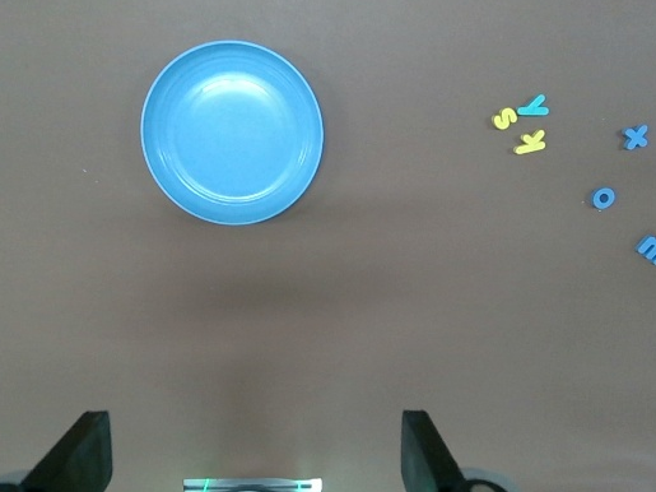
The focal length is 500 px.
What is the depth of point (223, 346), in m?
0.632
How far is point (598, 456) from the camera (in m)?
0.687
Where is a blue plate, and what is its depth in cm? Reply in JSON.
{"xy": [229, 120], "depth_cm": 54.7}
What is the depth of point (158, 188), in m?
0.573
